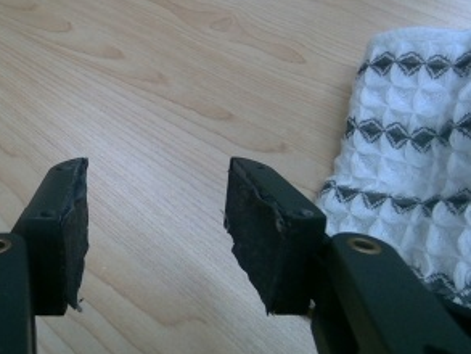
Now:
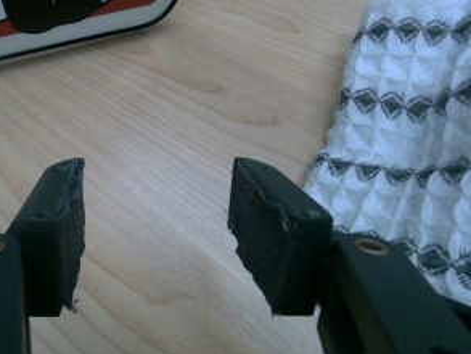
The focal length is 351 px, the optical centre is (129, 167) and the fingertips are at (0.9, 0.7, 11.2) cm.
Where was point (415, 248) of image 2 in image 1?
[421, 277]
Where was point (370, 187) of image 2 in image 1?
[377, 215]
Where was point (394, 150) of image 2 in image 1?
[400, 179]
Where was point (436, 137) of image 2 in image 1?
[440, 167]
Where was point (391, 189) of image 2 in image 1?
[397, 217]
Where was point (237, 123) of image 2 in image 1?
[246, 149]
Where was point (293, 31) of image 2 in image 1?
[300, 62]
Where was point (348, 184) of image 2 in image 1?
[354, 211]
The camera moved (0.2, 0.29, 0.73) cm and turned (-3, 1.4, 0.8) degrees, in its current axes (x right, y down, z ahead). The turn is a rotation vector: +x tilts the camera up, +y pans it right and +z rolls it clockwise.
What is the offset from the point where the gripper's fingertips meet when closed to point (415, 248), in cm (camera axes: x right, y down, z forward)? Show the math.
Same point in image 1: (421, 277)
Lens distortion: small
Corrected for the turn = (421, 277) rotated by (3, -1.4, -0.8) degrees = (404, 251)
Parallax in x = 404 − 415 = -11 px
Pixels from centre = 404 − 129 = 275 px
Depth = (focal length × move right − pixels from centre × move ahead) ÷ parallax = (351 × 0.2 − 275 × 0.73) ÷ (-11) = (70.2 − 200.75) ÷ (-11) = -130.55 ÷ (-11) = 11.9 cm
Right of the camera = (x − centre x) × depth ÷ focal length = (415 − 129) × 11.9 ÷ 351 = 9.7 cm
Down from the camera = (y − centre y) × depth ÷ focal length = (248 − 167) × 11.9 ÷ 351 = 2.7 cm
Offset = (right, down, depth) − fingertips = (9.7, 2.7, 11.9) − (0.9, 0.7, 11.2) = (8.8, 2.0, 0.7) cm
Is that point where the fingertips would close? no
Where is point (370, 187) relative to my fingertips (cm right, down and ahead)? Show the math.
Same point in image 1: (377, 215)
Lens distortion: small
Corrected for the turn = (377, 215) rotated by (3, -1.4, -0.8) degrees = (364, 192)
Parallax in x = 364 − 370 = -6 px, too small to triangulate
Depth by eye ≈ 14.2 cm
Right of the camera ≈ 9.9 cm
Down from the camera ≈ 0.8 cm
Offset = (right, down, depth) − fingertips = (9.9, 0.8, 14.2) − (0.9, 0.7, 11.2) = (9.0, 0.1, 3.0) cm
Is that point where the fingertips would close? no
